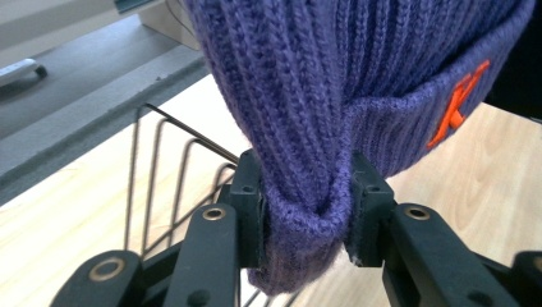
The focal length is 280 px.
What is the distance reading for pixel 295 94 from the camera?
63 mm

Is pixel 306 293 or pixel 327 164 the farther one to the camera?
pixel 306 293

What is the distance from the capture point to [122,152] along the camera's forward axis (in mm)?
407

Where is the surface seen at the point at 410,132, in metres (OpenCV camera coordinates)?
(0.059, -0.009, 0.118)

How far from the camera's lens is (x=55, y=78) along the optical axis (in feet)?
4.753

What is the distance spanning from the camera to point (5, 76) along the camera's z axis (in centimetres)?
132.1

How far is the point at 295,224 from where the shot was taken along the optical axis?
0.236ft

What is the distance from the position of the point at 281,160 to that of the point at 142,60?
174.0 cm

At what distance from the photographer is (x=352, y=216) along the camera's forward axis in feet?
0.251

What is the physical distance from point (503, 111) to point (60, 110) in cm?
162.3

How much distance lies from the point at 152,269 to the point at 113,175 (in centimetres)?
37.2

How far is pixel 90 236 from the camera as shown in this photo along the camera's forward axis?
1.073 ft

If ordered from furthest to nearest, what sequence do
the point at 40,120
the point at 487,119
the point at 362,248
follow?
the point at 40,120
the point at 487,119
the point at 362,248

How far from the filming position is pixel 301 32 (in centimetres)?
5.9

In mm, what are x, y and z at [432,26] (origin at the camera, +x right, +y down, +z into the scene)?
(50, -40, 85)

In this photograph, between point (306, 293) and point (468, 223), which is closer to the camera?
point (306, 293)

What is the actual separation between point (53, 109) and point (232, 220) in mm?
1626
